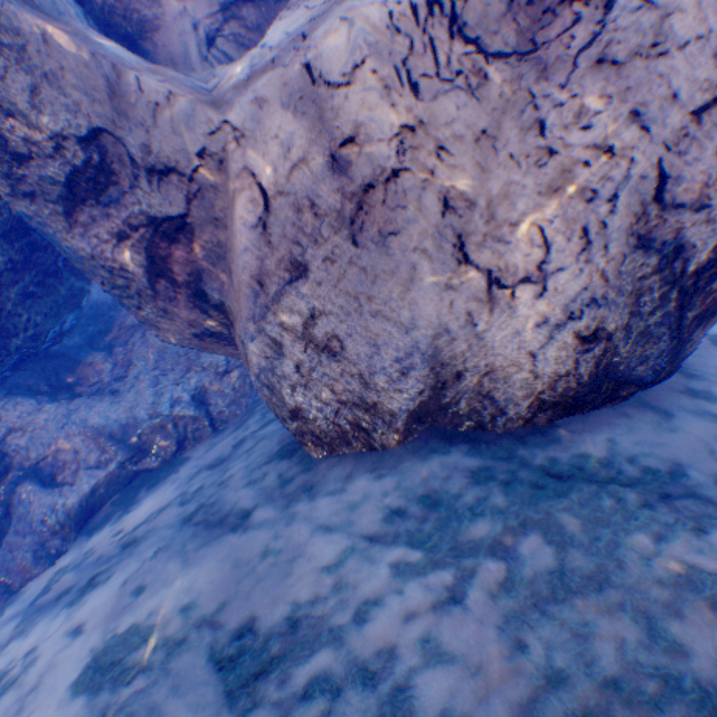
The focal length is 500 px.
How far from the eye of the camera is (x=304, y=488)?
3.21 m

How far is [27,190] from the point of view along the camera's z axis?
3962mm

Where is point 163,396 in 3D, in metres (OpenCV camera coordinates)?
(-2.34, 0.46, 5.77)

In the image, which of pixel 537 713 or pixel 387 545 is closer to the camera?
pixel 537 713

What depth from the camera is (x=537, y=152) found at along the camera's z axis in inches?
127

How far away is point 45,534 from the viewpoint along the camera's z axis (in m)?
5.20

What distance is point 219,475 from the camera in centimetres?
412

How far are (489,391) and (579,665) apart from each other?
155cm

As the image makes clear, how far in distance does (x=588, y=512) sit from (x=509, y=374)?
89 cm

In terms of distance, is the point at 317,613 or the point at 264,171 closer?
the point at 317,613

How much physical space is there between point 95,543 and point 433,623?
12.2 feet

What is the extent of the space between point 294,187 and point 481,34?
1.52 m

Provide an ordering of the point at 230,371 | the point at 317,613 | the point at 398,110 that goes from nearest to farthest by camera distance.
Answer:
the point at 317,613 < the point at 398,110 < the point at 230,371

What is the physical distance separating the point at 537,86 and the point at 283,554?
3.28 meters

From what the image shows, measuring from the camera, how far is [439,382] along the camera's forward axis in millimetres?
3317

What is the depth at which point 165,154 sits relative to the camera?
3682 mm

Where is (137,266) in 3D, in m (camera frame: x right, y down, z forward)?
(-1.91, -0.79, 4.15)

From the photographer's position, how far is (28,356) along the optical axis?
18.4ft

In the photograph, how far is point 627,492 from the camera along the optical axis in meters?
2.85

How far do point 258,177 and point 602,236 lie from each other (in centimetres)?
222

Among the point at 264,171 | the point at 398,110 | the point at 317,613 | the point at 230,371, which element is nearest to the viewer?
the point at 317,613

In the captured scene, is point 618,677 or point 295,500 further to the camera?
point 295,500

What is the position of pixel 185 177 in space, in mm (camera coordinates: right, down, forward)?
(-1345, -1393, 3754)
